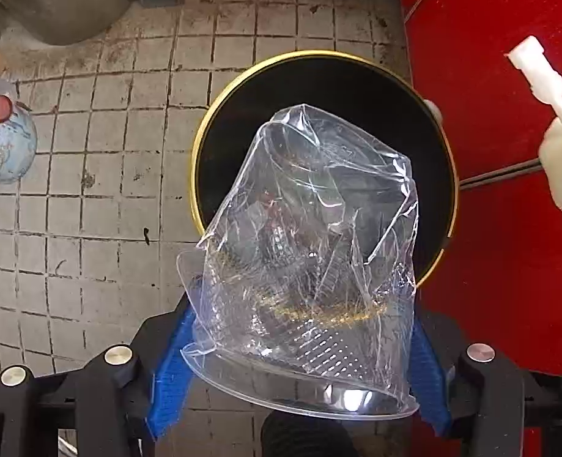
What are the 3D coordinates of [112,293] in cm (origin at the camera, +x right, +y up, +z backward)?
(-38.9, -15.7, -80.7)

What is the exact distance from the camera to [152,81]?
0.834 meters

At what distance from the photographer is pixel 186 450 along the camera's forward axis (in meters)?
0.796

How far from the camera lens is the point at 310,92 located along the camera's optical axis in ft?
1.300

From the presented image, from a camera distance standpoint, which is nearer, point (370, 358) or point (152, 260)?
point (370, 358)

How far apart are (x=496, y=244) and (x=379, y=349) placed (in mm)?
465

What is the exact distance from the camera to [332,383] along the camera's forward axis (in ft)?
0.319

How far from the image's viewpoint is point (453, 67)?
56.1 centimetres

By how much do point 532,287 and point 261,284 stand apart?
0.424m

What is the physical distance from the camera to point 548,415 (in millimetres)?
63

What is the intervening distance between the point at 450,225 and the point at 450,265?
0.322 meters

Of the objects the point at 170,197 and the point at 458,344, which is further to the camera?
the point at 170,197

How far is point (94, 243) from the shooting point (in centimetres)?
80.9

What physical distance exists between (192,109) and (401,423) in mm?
920

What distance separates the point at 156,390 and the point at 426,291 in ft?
2.341

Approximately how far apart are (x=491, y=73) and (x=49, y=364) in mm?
1117

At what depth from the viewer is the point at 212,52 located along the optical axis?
84.6 cm

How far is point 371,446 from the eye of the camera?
818mm

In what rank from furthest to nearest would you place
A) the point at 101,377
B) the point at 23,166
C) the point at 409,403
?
the point at 23,166 → the point at 409,403 → the point at 101,377

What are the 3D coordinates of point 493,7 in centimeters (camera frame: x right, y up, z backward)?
(30.6, 31.0, -40.7)

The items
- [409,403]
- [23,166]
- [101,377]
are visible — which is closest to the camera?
[101,377]

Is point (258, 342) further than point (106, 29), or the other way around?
point (106, 29)

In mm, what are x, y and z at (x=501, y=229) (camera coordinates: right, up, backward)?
(304, -7, -459)
